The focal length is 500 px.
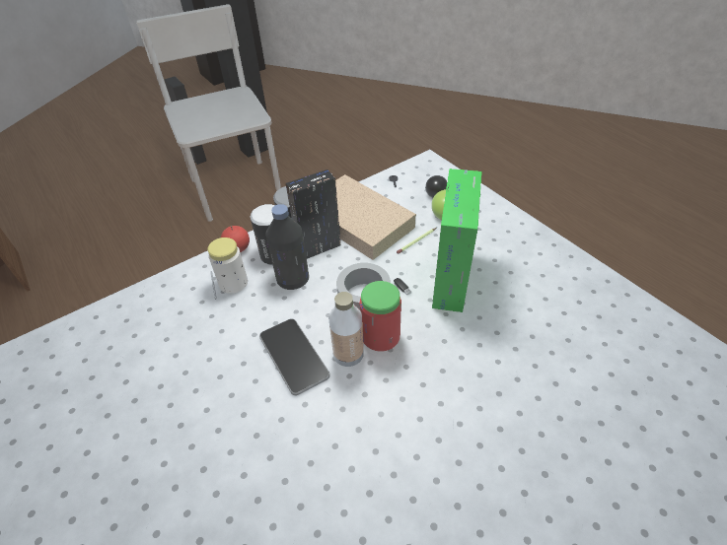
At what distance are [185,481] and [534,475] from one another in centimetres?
53.7

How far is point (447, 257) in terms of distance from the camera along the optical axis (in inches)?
35.02

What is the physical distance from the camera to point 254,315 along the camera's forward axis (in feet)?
3.278

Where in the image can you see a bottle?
(287,249)

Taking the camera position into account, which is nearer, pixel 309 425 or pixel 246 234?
pixel 309 425

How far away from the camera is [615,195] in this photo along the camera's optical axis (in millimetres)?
2628

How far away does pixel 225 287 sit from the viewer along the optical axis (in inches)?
40.24

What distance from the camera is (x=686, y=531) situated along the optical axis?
703 mm

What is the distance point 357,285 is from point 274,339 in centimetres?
21.0

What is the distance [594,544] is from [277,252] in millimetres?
701

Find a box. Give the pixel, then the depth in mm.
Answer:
[457,239], 855 mm

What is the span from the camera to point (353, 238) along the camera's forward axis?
1.101m

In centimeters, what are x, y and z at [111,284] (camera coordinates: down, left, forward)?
(5.4, 114.2, 228.9)

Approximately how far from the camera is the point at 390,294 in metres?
0.864

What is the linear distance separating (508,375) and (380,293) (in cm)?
27.4

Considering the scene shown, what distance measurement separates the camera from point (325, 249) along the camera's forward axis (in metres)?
1.114

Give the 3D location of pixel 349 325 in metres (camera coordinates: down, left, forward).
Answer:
(0.088, 0.023, 0.830)

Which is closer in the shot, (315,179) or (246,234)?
(315,179)

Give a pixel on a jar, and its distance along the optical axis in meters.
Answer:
[227,265], 0.978 meters
